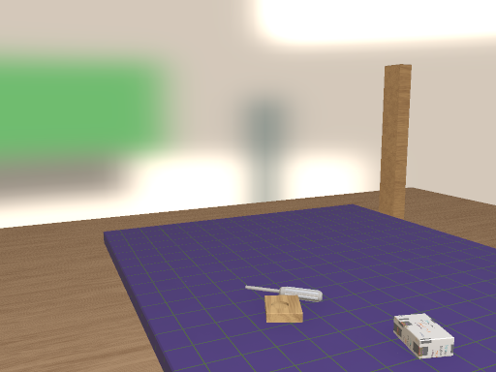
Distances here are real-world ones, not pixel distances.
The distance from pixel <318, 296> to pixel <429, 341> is 0.19 m.
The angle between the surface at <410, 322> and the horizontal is 1 deg.
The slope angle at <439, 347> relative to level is 90 deg.
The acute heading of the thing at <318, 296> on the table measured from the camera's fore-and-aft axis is 71 deg.
